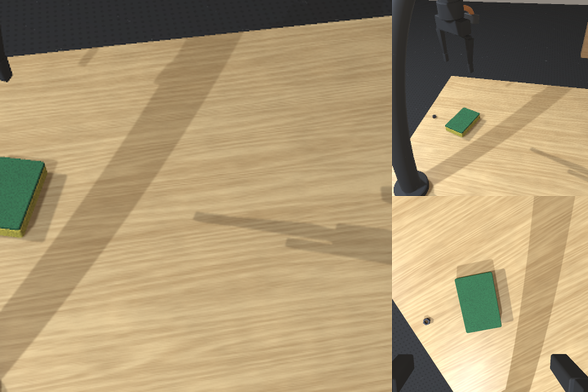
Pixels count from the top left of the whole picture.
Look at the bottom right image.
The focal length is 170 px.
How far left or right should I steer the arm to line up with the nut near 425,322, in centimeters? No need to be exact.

12 cm to the left, approximately.

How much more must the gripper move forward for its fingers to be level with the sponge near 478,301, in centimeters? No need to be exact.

Roughly 21 cm ahead of the tips.

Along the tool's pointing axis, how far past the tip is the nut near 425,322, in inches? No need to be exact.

9 in ahead.

